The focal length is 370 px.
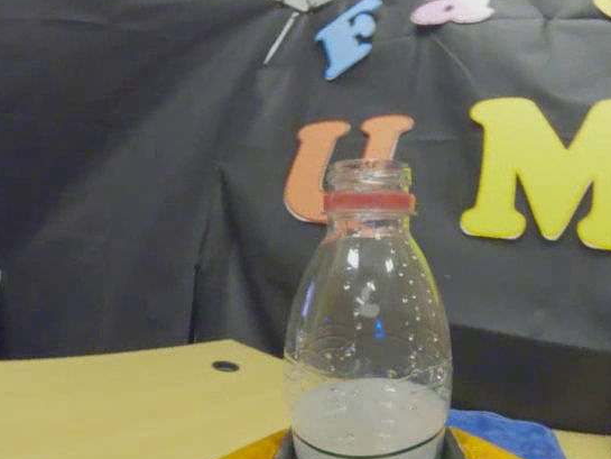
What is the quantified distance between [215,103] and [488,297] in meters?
1.138

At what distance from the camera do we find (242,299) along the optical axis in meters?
0.981

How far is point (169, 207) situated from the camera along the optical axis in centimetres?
110.7

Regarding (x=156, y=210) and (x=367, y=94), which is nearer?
(x=367, y=94)

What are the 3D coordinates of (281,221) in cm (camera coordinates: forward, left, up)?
(91.2, 6.1, 2.3)

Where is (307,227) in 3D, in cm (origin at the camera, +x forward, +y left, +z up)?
(84.3, -0.5, 0.6)

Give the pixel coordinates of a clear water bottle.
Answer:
(370, 388)

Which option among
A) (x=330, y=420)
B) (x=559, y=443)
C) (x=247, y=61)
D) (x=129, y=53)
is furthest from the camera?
(x=247, y=61)

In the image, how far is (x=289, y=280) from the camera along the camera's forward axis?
0.840 meters

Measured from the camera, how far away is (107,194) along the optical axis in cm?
100.1

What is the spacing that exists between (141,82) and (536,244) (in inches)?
50.14

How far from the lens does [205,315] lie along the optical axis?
108.4 cm

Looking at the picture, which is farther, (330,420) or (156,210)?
(156,210)

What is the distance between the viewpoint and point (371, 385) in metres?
0.093

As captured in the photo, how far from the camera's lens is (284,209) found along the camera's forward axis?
0.919 meters

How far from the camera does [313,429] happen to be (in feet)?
0.325

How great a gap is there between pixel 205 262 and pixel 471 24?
111.0cm

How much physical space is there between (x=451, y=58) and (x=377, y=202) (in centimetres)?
83.2
